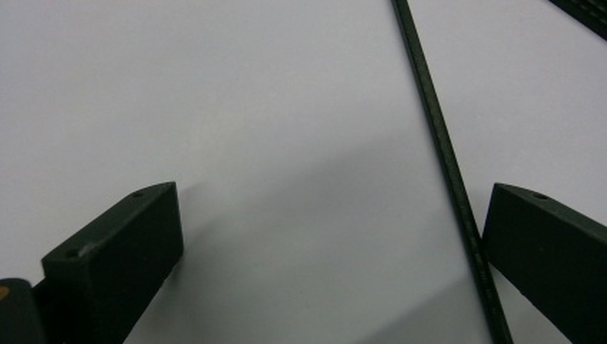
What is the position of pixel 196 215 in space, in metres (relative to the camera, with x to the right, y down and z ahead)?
(-0.036, 0.015, 0.105)

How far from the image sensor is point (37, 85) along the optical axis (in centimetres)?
12.9

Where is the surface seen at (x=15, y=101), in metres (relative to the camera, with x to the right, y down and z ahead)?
(-0.118, -0.029, 0.127)

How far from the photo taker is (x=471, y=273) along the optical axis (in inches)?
3.73

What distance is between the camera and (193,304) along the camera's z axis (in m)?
0.095

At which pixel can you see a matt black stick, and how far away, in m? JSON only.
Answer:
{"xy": [444, 154], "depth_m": 0.110}

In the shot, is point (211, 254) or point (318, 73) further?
point (318, 73)

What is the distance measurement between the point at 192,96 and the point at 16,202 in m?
0.072

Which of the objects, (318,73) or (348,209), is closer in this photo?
(348,209)

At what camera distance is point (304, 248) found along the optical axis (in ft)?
0.328

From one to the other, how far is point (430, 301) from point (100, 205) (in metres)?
0.114

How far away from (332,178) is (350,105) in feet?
0.101

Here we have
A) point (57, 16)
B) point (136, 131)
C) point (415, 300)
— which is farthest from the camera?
point (57, 16)

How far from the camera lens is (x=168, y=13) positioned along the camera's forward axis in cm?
14.2

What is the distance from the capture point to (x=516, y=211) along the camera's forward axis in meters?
0.076

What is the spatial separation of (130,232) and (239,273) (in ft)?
0.139

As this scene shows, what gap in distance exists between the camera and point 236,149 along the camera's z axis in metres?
0.114

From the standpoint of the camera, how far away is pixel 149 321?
3.43 inches
